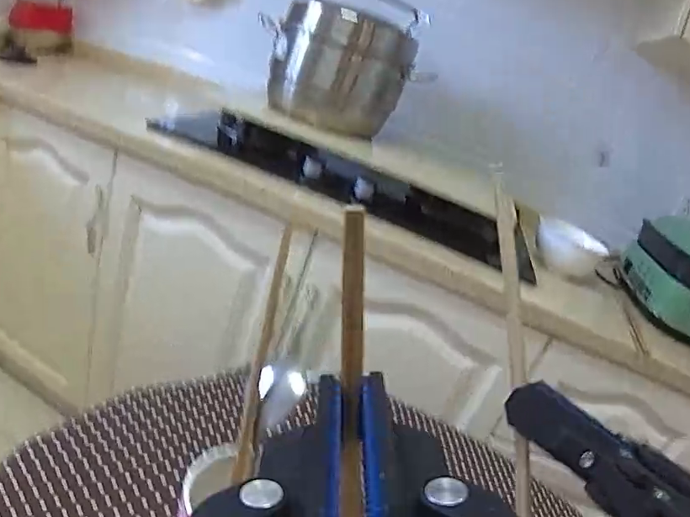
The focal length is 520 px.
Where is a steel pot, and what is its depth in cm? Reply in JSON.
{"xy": [342, 64], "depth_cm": 89.1}
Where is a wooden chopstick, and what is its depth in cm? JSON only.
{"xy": [254, 398], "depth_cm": 27.7}
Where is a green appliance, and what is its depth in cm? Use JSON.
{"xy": [688, 284], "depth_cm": 76.9}
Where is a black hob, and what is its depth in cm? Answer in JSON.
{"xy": [320, 170], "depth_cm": 86.0}
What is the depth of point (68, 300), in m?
0.98
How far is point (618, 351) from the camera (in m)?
0.70
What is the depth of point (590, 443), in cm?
15.1
